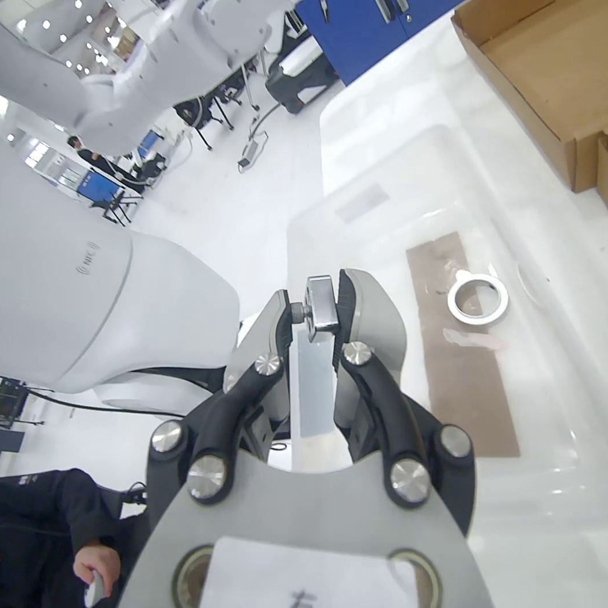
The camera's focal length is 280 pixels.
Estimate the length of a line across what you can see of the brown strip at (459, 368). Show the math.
Physical size ≈ 21.2 cm
Edge pixels: (427, 243), (482, 456)
Apparent size = √((482 − 427)² + (456 − 243)²) = 220 px
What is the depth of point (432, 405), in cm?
25.1
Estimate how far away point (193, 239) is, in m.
2.54
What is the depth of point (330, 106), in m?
0.56
